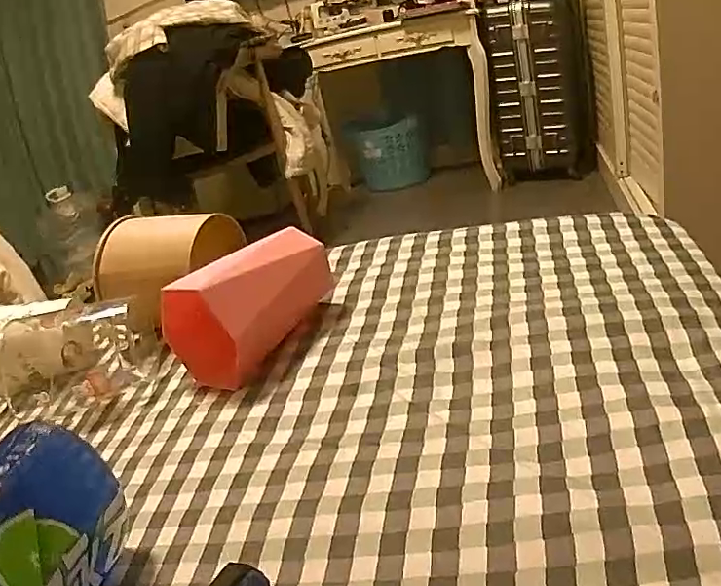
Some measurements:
The distance between the lens and the spot at (498, 436) is 8.9 inches.
The distance between the lens and the spot at (350, 129) is 98.3 inches.
The estimated distance from the spot at (345, 449) to the spot at (330, 193) is 95.9 inches.
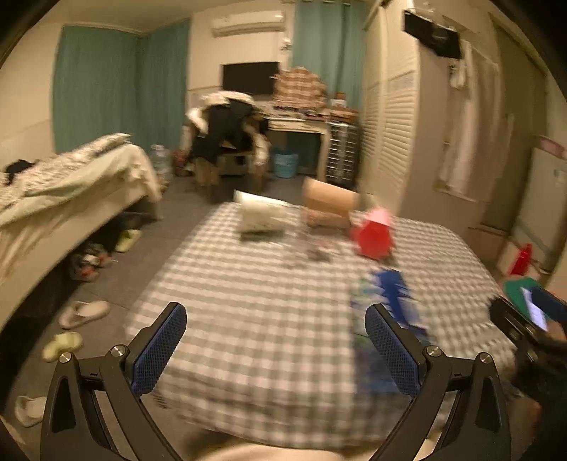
The distance between the lens and the spot at (192, 79) is 84.6 inches.
The distance between the lens and the spot at (346, 95) is 77.5 inches.
The estimated distance from the spot at (167, 75) to the spot at (346, 95) is 97.2 inches.
